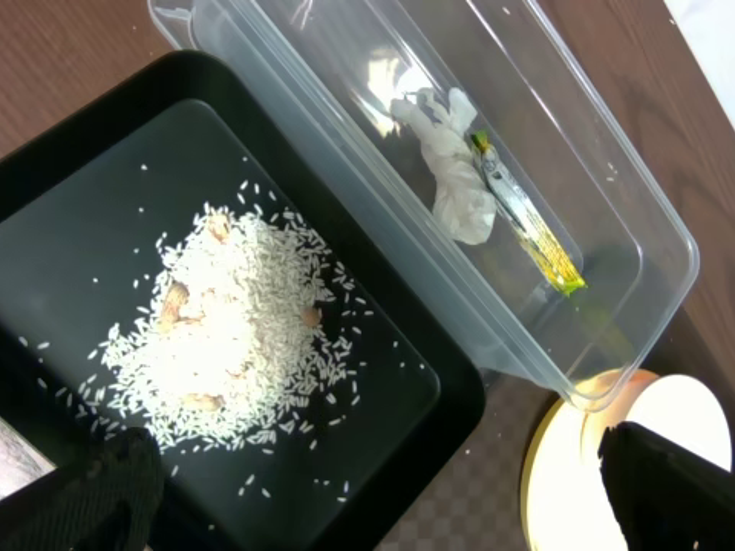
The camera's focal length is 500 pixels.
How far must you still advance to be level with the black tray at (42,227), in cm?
17 centimetres in the pointing direction.
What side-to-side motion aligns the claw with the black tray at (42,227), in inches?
I'd say 7 inches left.
